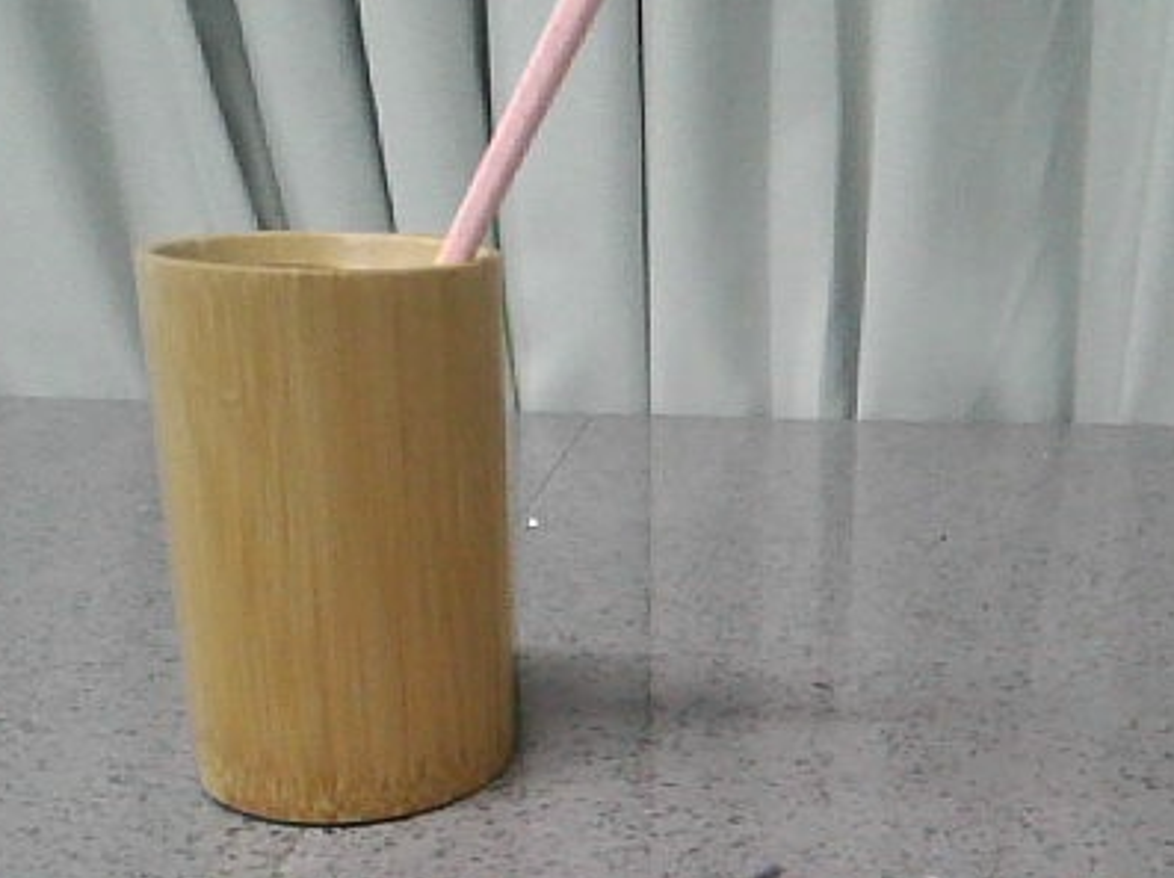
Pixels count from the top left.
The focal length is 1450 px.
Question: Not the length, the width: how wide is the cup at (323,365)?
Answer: 7.7 cm.

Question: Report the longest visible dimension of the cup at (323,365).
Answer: 15.0 cm.

